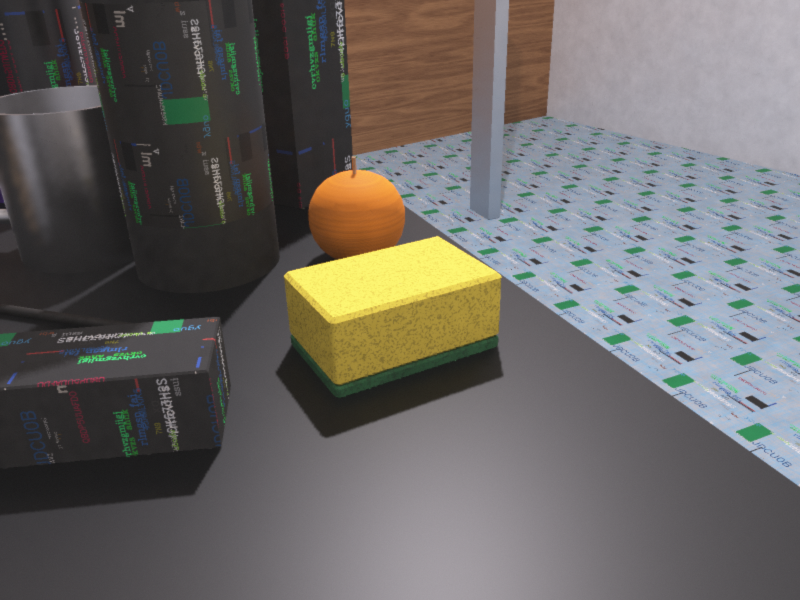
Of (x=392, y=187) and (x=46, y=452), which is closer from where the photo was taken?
(x=46, y=452)

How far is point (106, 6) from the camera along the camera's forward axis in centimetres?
34.2

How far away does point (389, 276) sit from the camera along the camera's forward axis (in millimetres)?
328

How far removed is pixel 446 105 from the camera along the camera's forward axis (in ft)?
13.125

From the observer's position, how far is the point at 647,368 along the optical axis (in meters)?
1.860

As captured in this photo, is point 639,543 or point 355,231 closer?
point 639,543

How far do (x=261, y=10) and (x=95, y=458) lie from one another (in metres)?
0.326

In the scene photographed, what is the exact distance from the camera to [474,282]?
0.323 meters

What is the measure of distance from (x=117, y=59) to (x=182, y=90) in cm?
3.4

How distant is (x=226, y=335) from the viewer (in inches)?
14.30

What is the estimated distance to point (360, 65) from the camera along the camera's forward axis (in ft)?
11.793

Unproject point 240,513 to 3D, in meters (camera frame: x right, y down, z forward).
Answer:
(-0.056, 0.076, 0.250)

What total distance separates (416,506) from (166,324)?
13.1 cm

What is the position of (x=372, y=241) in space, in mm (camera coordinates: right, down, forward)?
(-16, -34, 414)

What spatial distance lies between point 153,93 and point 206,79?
0.090 feet

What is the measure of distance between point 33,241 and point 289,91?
7.59 inches

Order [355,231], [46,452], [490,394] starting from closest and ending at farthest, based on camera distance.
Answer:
[46,452]
[490,394]
[355,231]

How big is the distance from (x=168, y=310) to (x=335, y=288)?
122 millimetres

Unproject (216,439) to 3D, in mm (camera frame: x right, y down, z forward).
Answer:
(-73, 55, 280)

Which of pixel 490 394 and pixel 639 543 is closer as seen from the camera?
pixel 639 543

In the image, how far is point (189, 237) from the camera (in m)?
0.393

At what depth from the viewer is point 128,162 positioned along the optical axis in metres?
0.380

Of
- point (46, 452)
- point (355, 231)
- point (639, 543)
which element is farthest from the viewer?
point (355, 231)
